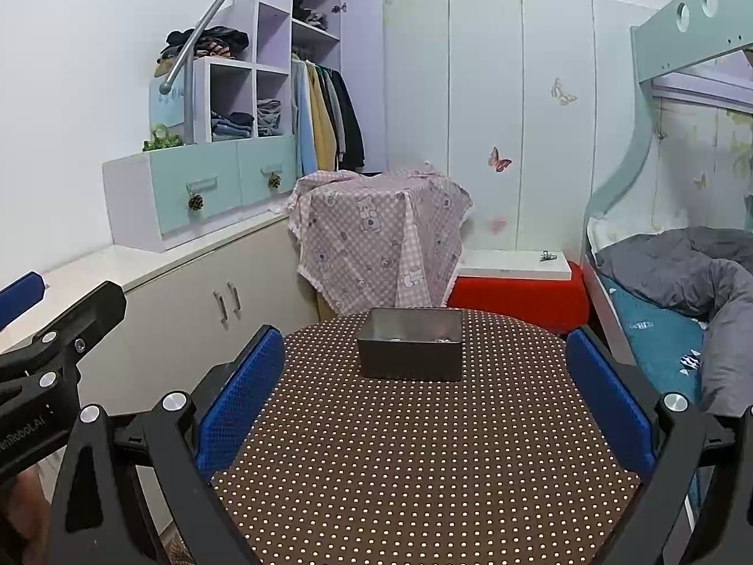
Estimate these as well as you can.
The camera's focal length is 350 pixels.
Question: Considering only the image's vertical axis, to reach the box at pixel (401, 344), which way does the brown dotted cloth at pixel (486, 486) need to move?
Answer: up

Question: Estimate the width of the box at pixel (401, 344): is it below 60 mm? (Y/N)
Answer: N

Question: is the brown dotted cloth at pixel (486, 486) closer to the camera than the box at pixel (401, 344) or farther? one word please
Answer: closer

